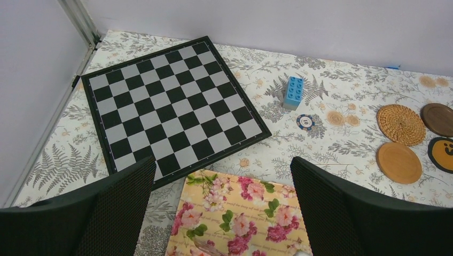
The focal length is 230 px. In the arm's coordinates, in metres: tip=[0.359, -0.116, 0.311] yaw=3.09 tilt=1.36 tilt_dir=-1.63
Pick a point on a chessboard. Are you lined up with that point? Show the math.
Chessboard: at (175, 114)
Where the gripper would land if lowered vertically: (215, 217)
Error right in the picture ≈ -0.090 m
Error up in the picture ≈ 0.201 m
Picture right, in the arm's axes = (cos(yaw), sin(yaw)) = (cos(3.09), sin(3.09)) = (-0.999, 0.052)
Picture up, in the arm's axes = (-sin(yaw), cos(yaw)) = (-0.052, -0.999)
Move = error right × picture right + error up × picture up = -0.090 × (-0.999, 0.052) + 0.201 × (-0.052, -0.999) = (0.079, -0.205) m
New position = tip + move = (0.359, -0.116) + (0.079, -0.205) = (0.438, -0.321) m
Length of the move = √(0.079² + (-0.205)²) = 0.220 m
Lined up (within 0.02 m)? 0.220 ≥ 0.02, so no
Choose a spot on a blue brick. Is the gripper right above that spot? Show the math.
Blue brick: at (293, 97)
Where the gripper would land if lowered vertically: (215, 217)
Error right in the picture ≈ 0.160 m
Error up in the picture ≈ 0.243 m
Picture right, in the arm's axes = (cos(yaw), sin(yaw)) = (cos(3.09), sin(3.09)) = (-0.999, 0.052)
Picture up, in the arm's axes = (-sin(yaw), cos(yaw)) = (-0.052, -0.999)
Move = error right × picture right + error up × picture up = 0.160 × (-0.999, 0.052) + 0.243 × (-0.052, -0.999) = (-0.172, -0.234) m
New position = tip + move = (0.359, -0.116) + (-0.172, -0.234) = (0.187, -0.350) m
Length of the move = √((-0.172)² + (-0.234)²) = 0.290 m
Lined up (within 0.02 m)? 0.290 ≥ 0.02, so no
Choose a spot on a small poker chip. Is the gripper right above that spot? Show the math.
Small poker chip: at (304, 121)
Where the gripper would land if lowered vertically: (215, 217)
Error right in the picture ≈ 0.191 m
Error up in the picture ≈ 0.205 m
Picture right, in the arm's axes = (cos(yaw), sin(yaw)) = (cos(3.09), sin(3.09)) = (-0.999, 0.052)
Picture up, in the arm's axes = (-sin(yaw), cos(yaw)) = (-0.052, -0.999)
Move = error right × picture right + error up × picture up = 0.191 × (-0.999, 0.052) + 0.205 × (-0.052, -0.999) = (-0.201, -0.195) m
New position = tip + move = (0.359, -0.116) + (-0.201, -0.195) = (0.158, -0.311) m
Length of the move = √((-0.201)² + (-0.195)²) = 0.280 m
Lined up (within 0.02 m)? 0.280 ≥ 0.02, so no
